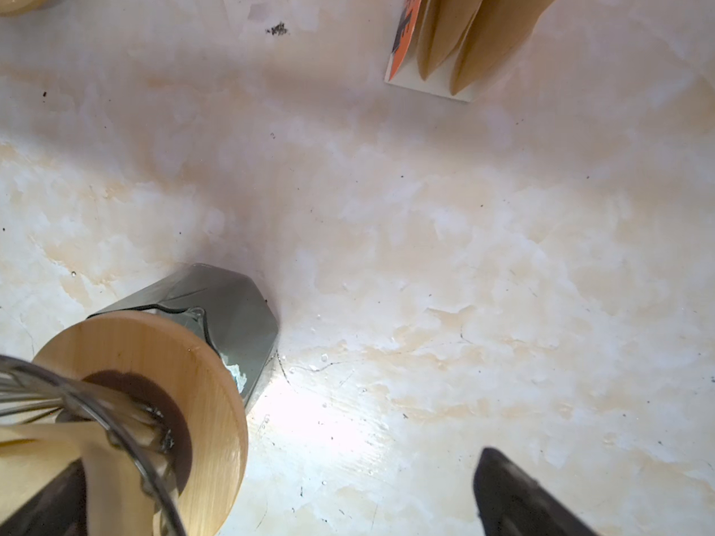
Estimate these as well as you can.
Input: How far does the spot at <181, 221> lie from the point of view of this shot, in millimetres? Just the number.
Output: 236
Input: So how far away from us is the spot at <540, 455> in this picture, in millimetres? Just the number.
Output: 264
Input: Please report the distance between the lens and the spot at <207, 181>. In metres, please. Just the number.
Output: 0.233
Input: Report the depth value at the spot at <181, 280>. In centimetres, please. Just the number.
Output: 23.1
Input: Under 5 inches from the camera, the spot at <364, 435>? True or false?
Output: False
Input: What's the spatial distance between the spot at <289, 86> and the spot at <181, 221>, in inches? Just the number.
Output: 4.2
